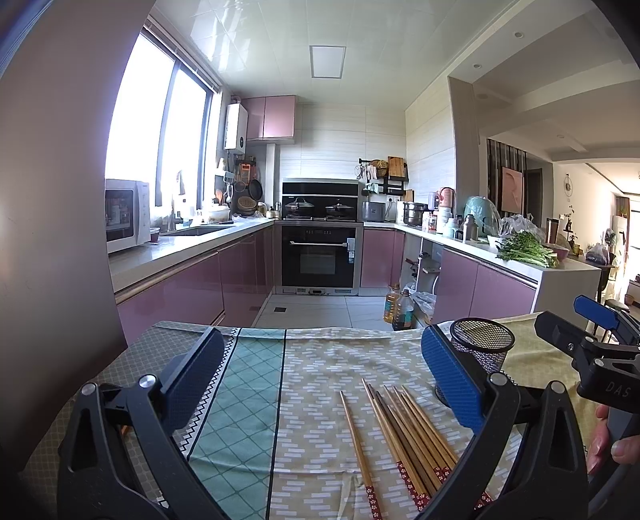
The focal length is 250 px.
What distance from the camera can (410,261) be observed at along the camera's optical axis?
2.050 m

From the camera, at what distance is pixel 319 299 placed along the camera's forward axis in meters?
2.471

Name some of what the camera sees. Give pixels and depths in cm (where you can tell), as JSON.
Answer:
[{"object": "mesh cup", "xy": [482, 346]}, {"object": "desk", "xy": [320, 352], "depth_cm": 36.8}, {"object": "chopsticks", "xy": [404, 436], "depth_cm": 19.8}]

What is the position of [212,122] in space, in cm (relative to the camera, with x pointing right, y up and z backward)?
(-107.7, 133.7, -197.9)

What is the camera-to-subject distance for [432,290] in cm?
175.9

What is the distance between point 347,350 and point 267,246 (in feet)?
6.635

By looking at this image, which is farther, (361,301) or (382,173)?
(382,173)

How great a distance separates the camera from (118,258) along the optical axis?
22.30 inches

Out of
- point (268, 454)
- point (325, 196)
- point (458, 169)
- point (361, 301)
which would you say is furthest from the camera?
point (325, 196)

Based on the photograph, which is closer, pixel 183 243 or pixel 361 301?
pixel 183 243

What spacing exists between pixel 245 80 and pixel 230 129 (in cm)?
55.8

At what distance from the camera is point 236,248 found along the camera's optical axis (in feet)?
4.465

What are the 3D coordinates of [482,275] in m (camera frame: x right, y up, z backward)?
(0.739, -0.079, -0.965)

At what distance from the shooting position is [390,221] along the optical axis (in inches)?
110.50

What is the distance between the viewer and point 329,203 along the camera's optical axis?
2.652m

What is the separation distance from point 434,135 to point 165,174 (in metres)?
2.351

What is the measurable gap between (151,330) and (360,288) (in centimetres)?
230.0

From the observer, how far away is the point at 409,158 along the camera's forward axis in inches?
105.59
